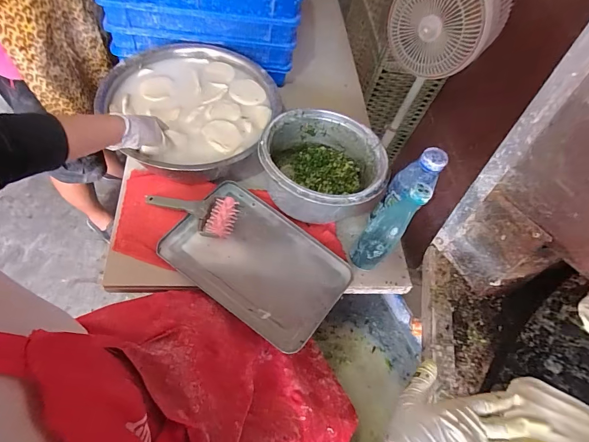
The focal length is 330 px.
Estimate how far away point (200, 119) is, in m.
0.691
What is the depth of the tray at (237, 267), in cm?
64.1
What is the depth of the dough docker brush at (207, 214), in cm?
66.7
